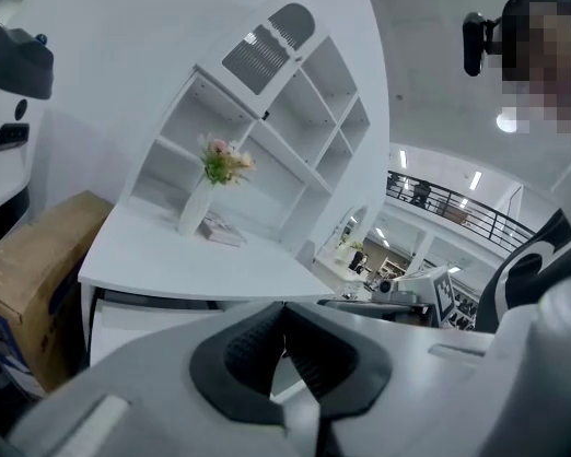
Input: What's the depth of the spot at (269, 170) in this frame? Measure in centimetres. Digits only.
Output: 105.5
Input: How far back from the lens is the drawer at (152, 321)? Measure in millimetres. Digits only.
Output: 328
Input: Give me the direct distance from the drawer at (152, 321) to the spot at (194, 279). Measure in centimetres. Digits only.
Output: 16.9
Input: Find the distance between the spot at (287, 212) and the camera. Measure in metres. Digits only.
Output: 1.315
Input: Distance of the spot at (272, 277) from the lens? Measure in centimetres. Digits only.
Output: 67.7
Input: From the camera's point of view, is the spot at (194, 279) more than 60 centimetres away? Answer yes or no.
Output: no
